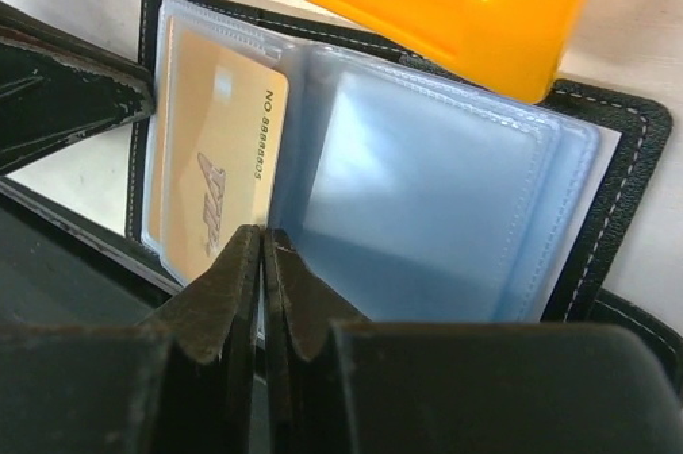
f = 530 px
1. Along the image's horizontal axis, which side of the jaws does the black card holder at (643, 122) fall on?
Right.
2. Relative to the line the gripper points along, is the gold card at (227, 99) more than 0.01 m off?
Yep.
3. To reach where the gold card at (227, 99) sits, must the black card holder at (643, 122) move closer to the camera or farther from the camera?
Farther.
